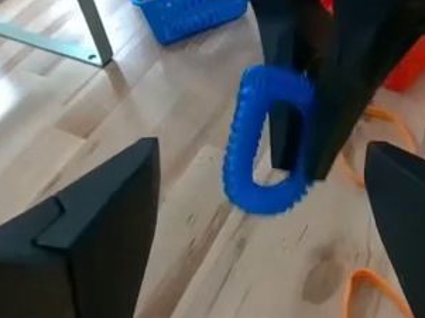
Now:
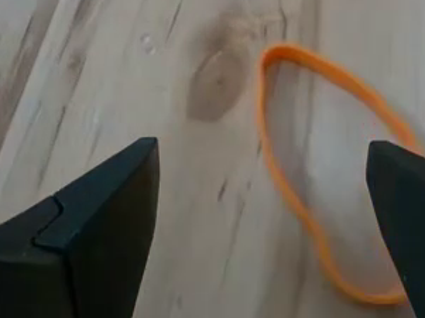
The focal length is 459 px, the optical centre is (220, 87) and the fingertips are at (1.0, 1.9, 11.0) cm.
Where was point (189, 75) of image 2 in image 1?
[307, 270]
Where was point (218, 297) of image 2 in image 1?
out of view
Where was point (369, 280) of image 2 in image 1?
out of view
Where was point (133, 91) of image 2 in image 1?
[271, 271]
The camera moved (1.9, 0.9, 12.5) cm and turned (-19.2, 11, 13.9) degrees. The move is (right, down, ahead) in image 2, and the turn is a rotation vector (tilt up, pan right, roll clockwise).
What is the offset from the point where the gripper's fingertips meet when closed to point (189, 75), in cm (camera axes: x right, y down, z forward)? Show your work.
Match in image 1: (307, 270)
Lens distortion: small
Corrected for the turn = (307, 270) rotated by (19.2, -11, -13.9) degrees = (235, 93)
Shift in x = 235 - 189 = 46 px
Pixels from centre = 235 - 220 = 15 px
Depth = (focal length × move right - pixels from centre × move ahead) / shift = (459 × 1.9 - 15 × 12.5) / 46 = (872.1 - 187.5) / 46 = 684.6 / 46 = 14.9 cm
Right of the camera = (x - centre x) × depth / focal length = (189 - 220) × 14.9 / 459 = -1.0 cm
Down from the camera = (y - centre y) × depth / focal length = (75 - 87) × 14.9 / 459 = -0.4 cm
Offset = (right, down, depth) - fingertips = (-1.0, -0.4, 14.9) - (1.0, 1.9, 11.0) = (-2.0, -2.3, 3.9) cm
Is that point where the fingertips would close? no
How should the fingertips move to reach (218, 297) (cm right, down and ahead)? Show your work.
Match in image 1: out of view, so can't triangulate
Estimated depth ≈ 11.7 cm
Right of the camera = (x - centre x) × depth / focal length = (218 - 220) × 11.7 / 459 = -0.1 cm
Down from the camera = (y - centre y) × depth / focal length = (297 - 87) × 11.7 / 459 = 5.4 cm
Offset = (right, down, depth) - fingertips = (-0.1, 5.4, 11.7) - (1.0, 1.9, 11.0) = (-1.1, 3.5, 0.7) cm
Is that point where the fingertips would close? no
